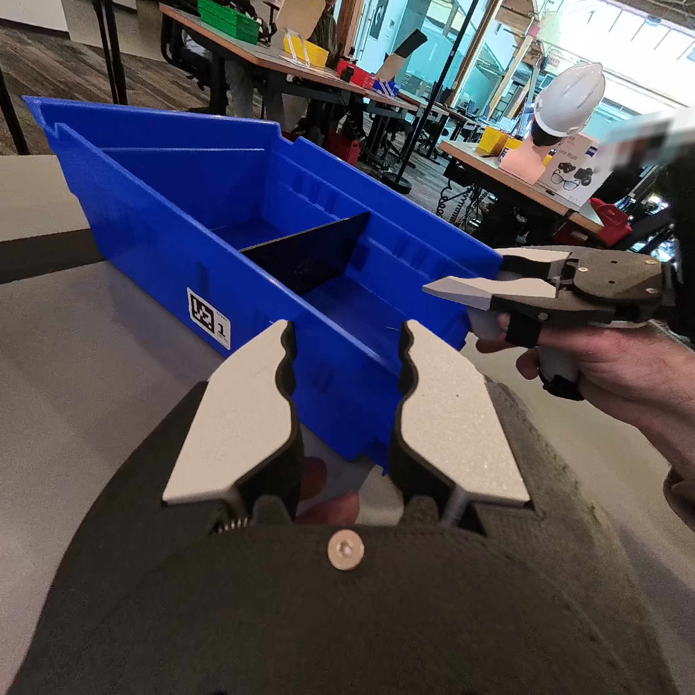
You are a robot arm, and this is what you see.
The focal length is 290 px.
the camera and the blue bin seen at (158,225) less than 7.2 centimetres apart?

Nope

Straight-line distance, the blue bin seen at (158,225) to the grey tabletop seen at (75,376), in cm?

10.3

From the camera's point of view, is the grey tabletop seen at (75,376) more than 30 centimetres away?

Nope

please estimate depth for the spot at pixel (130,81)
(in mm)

2802

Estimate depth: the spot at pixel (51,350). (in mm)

180

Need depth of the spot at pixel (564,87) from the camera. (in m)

1.041

